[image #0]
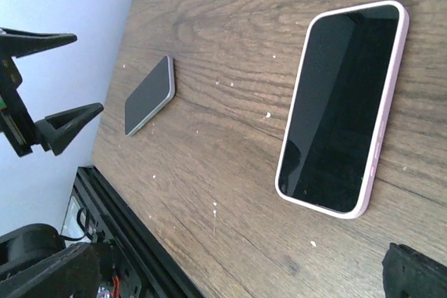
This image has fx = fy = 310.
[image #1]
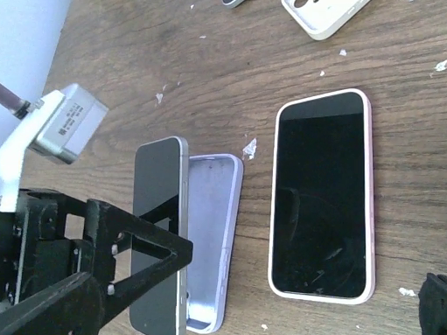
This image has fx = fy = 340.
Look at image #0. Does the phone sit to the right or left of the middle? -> Right
